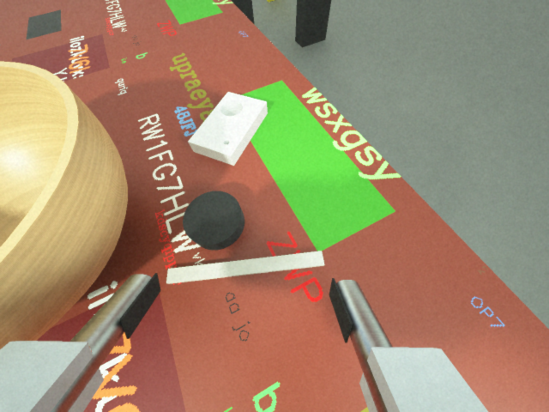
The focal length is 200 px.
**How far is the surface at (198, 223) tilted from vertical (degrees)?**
90

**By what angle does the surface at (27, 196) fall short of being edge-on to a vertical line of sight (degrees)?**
58

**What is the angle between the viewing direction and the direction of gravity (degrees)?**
27

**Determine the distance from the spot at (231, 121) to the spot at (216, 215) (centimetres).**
9

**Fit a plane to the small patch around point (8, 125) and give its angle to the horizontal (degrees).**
70

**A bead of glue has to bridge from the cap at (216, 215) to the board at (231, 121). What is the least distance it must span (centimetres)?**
3

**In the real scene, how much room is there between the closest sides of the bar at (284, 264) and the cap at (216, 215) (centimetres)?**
1

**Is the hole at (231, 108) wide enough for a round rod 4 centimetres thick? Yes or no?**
no

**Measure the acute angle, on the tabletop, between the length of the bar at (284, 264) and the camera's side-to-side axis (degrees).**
6

